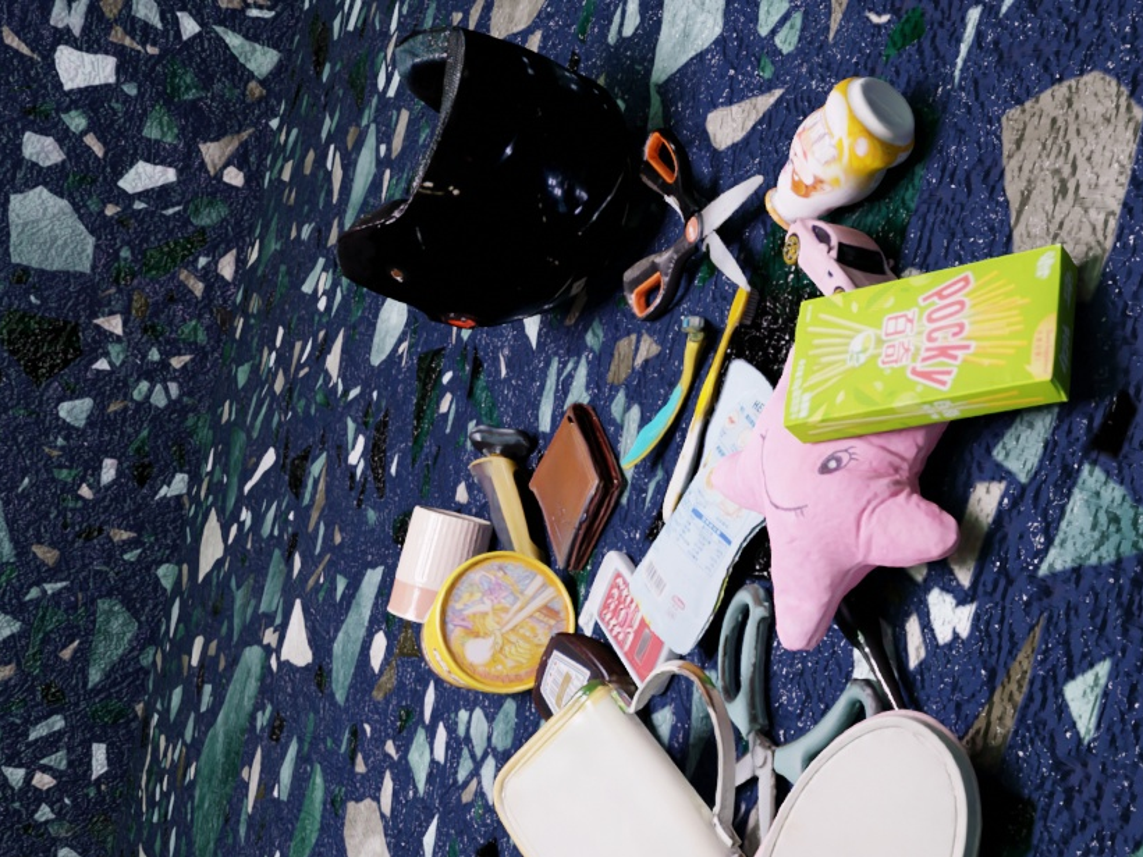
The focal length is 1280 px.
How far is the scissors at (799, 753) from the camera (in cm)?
79.6
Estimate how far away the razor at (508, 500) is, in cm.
118.6
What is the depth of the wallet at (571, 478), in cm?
110.1
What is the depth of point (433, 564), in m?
1.23
